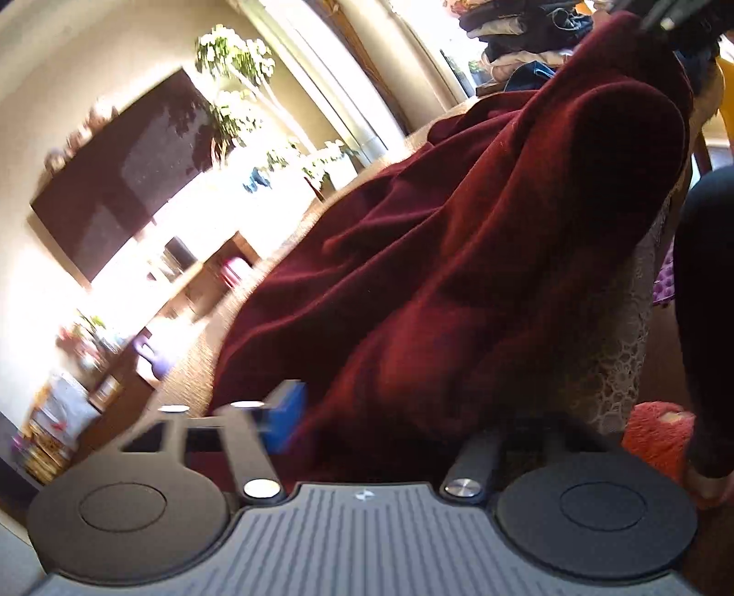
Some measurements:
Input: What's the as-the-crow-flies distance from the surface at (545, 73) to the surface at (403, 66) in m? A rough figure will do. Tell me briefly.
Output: Roughly 1.6 m.
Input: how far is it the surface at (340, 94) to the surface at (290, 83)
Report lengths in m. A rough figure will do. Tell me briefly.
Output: The distance is about 0.4 m.
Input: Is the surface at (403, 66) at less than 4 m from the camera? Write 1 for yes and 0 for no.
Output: 1
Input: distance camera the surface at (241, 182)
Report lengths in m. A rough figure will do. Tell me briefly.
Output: 1.9 m, roughly.
